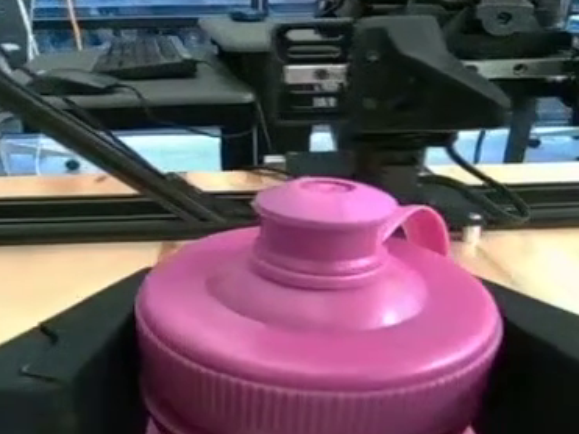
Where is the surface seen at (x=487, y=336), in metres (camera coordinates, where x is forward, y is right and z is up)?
(0.078, 0.029, -0.018)

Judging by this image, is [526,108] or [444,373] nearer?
[444,373]

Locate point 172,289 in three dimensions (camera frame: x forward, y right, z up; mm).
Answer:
(83, -20, -12)

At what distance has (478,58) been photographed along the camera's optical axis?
255 millimetres

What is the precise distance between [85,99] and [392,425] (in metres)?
0.639

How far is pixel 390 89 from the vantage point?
0.232 metres

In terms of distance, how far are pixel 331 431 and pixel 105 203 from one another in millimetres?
410

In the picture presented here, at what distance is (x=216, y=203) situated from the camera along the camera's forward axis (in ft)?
1.364

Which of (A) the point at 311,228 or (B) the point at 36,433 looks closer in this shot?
(B) the point at 36,433

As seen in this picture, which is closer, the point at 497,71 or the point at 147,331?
the point at 147,331

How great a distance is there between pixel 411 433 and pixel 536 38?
0.235 metres

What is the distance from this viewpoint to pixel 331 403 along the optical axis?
6.8cm

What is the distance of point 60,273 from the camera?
0.388 meters

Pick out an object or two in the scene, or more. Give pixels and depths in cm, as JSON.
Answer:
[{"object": "cap", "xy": [323, 228], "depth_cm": 7.7}]

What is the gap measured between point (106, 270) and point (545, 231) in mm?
383

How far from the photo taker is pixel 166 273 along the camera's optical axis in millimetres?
87

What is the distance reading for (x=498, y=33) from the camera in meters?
0.248

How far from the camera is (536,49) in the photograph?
0.253 m
